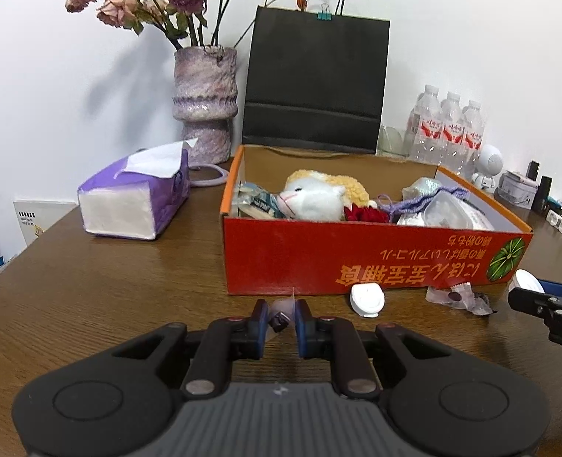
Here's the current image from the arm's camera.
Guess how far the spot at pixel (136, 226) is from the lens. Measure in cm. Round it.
Around 27 centimetres
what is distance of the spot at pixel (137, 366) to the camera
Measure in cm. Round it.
Around 6 centimetres
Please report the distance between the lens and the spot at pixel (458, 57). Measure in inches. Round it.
Around 18 inches
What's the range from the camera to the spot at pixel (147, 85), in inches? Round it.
Around 22 inches
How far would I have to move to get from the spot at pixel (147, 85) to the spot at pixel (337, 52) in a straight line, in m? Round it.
Around 0.45 metres
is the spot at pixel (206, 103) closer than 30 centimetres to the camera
No
